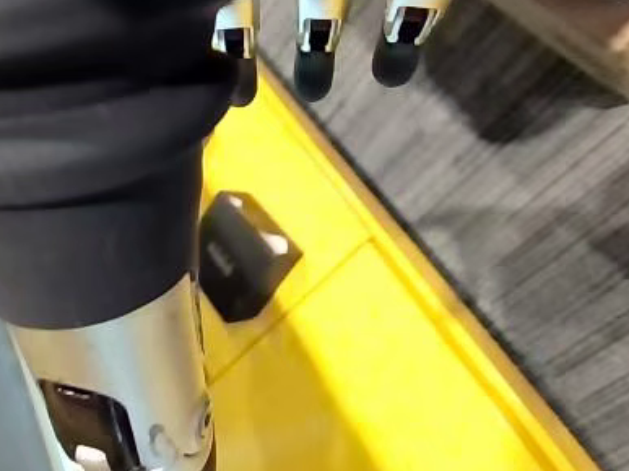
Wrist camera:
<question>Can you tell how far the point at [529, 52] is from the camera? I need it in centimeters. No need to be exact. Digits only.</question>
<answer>61</answer>
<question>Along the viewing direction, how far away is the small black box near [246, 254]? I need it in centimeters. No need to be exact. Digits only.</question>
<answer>55</answer>
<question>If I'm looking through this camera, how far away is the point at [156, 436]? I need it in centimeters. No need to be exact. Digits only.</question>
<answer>8</answer>
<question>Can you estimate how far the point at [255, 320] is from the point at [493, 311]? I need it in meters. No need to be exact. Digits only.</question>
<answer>0.29</answer>
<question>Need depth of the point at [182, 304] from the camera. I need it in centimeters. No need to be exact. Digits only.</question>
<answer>8</answer>
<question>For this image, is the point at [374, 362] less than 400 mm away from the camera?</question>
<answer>no</answer>
